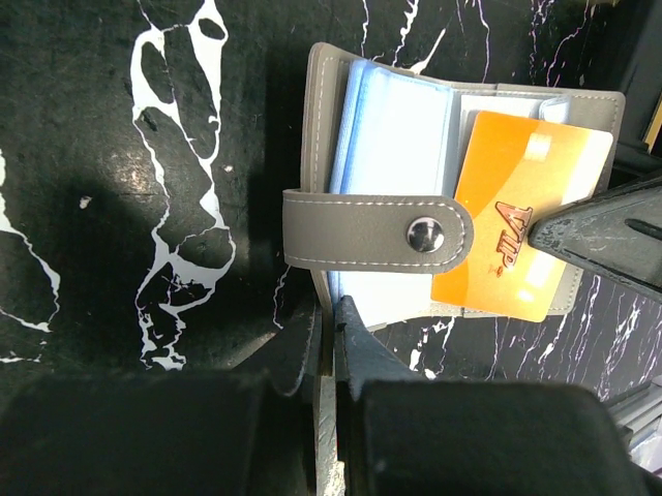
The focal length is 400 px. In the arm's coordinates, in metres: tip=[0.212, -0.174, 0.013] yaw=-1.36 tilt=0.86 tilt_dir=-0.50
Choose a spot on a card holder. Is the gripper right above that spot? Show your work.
Card holder: pixel (316, 242)
Where the gripper would land: (316, 298)
Gap right in the image ≈ -0.020 m
Gap up in the image ≈ 0.030 m
Image right, in the arm's axes = (cos(yaw), sin(yaw)) = (cos(-1.36), sin(-1.36)) = (0.209, -0.978)
Image up, in the arm's axes = (-sin(yaw), cos(yaw)) = (0.978, 0.209)
Move = gap right * image right + gap up * image up = -0.020 * (0.209, -0.978) + 0.030 * (0.978, 0.209) = (0.025, 0.026) m
Goal = tip + move = (0.212, -0.174) + (0.025, 0.026) = (0.237, -0.148) m
Distance to move = sqrt(0.025^2 + 0.026^2) = 0.036 m
Lined up (within 0.02 m)? 0.036 >= 0.02, so no
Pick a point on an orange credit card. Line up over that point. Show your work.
Orange credit card: pixel (528, 167)
Where the gripper would land: (316, 298)
Gap right in the image ≈ 0.082 m
Gap up in the image ≈ 0.049 m
Image right, in the arm's axes = (cos(yaw), sin(yaw)) = (cos(-1.36), sin(-1.36)) = (0.209, -0.978)
Image up, in the arm's axes = (-sin(yaw), cos(yaw)) = (0.978, 0.209)
Move = gap right * image right + gap up * image up = 0.082 * (0.209, -0.978) + 0.049 * (0.978, 0.209) = (0.065, -0.070) m
Goal = tip + move = (0.212, -0.174) + (0.065, -0.070) = (0.277, -0.244) m
Distance to move = sqrt(0.065^2 + (-0.070)^2) = 0.096 m
Lined up before the move (within 0.02 m)? 0.096 >= 0.02, so no
